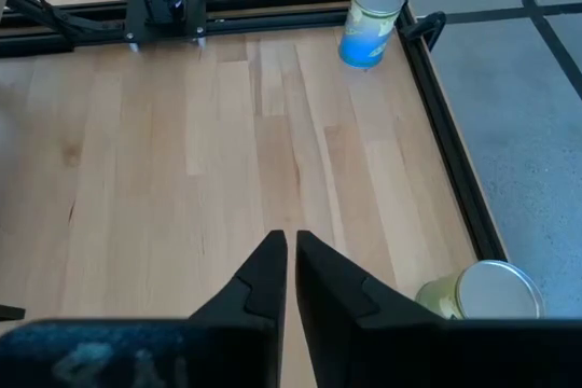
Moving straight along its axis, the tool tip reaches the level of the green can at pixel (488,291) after 15.0 centimeters.
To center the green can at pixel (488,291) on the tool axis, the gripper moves 18.6 centimeters to the right and 12.6 centimeters down.
